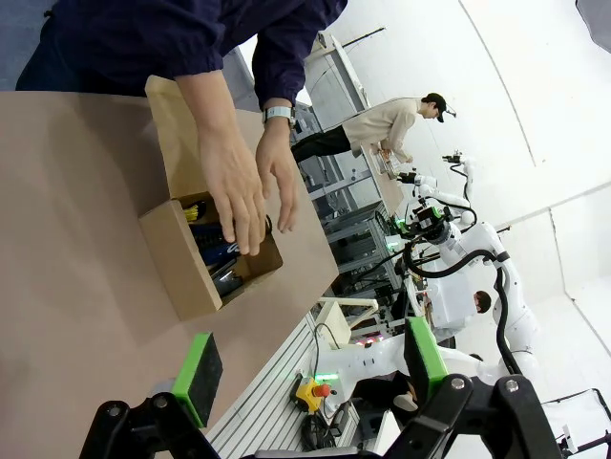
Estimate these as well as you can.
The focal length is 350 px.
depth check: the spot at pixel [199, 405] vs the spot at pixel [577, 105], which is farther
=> The spot at pixel [577, 105].
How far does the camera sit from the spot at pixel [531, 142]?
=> 3.43 m.
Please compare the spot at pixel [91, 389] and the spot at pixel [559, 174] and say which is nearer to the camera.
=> The spot at pixel [91, 389].
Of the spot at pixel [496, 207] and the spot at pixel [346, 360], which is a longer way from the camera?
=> The spot at pixel [496, 207].
